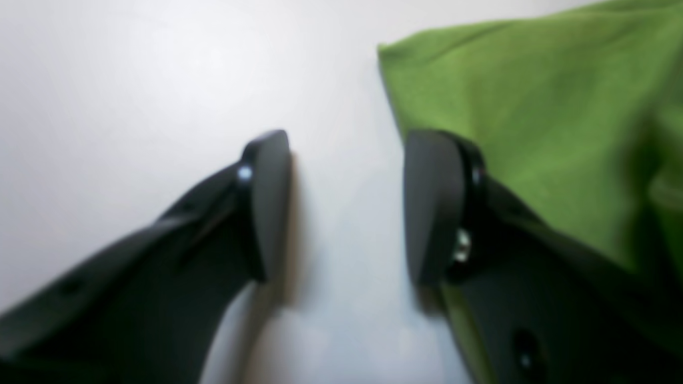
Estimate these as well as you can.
The distance from the camera to the surface at (540, 64) is 12.8 centimeters.
The distance between the camera and the surface at (425, 7) comes out to 12.6 centimeters.
Measured from the camera, the surface at (348, 61) is 12.3 centimeters away.
The z-distance from the camera to the surface at (311, 65) is 12.2 centimeters.
The depth of the surface at (325, 379) is 11.7 centimeters.
By my estimate, the surface at (305, 295) is 11.9 centimeters from the camera.
